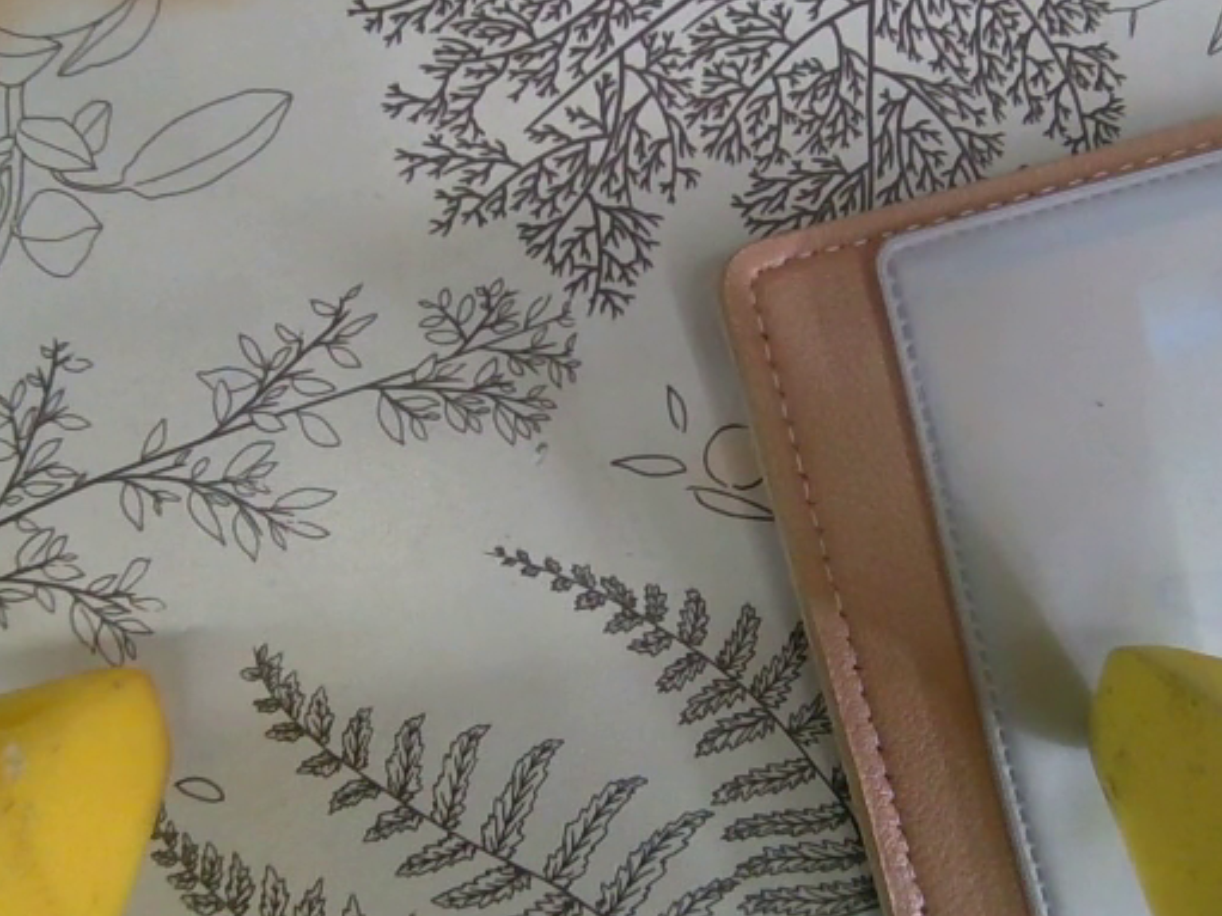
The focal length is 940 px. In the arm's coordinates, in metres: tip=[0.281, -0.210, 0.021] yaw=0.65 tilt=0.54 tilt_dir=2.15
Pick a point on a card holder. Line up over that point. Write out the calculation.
Card holder: at (960, 649)
Where the gripper would land: (623, 687)
Error right in the image ≈ 0.035 m
Error up in the image ≈ 0.003 m
Image right, in the arm's axes = (cos(yaw), sin(yaw)) = (cos(0.65), sin(0.65)) = (0.796, 0.605)
Image up, in the arm's axes = (-sin(yaw), cos(yaw)) = (-0.605, 0.796)
Move = error right * image right + error up * image up = 0.035 * (0.796, 0.605) + 0.003 * (-0.605, 0.796) = (0.026, 0.024) m
Goal = tip + move = (0.281, -0.210) + (0.026, 0.024) = (0.307, -0.186) m
Length of the move = sqrt(0.026^2 + 0.024^2) = 0.035 m
Lined up before moving (within 0.02 m)? 0.035 >= 0.02, so no
